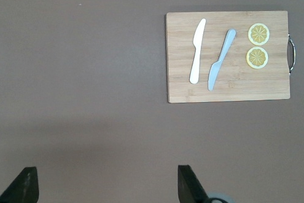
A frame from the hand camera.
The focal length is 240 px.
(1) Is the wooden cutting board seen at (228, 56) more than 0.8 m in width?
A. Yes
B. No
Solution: B. No
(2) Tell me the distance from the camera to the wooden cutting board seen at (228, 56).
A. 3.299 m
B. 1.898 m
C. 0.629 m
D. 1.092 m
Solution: C. 0.629 m
